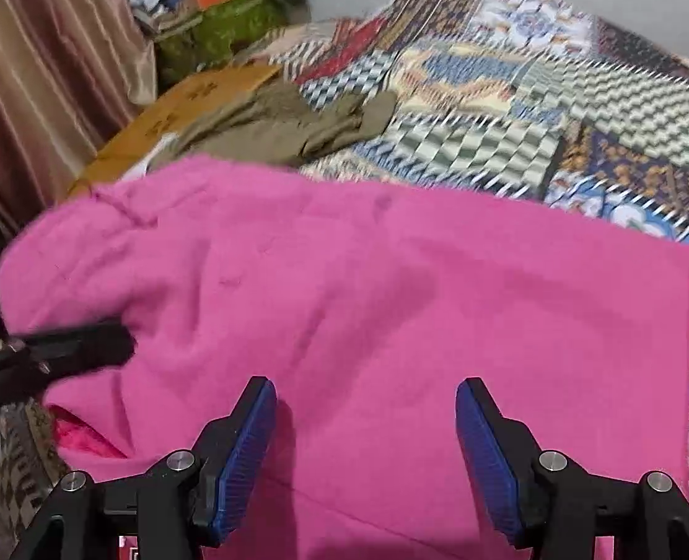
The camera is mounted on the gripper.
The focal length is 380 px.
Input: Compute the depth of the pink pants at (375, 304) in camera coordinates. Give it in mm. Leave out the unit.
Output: 145
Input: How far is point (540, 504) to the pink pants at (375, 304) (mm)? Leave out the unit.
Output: 96
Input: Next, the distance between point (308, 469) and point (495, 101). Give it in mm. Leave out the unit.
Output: 346
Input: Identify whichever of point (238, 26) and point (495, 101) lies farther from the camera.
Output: point (238, 26)
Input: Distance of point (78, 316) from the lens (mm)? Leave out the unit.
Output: 148
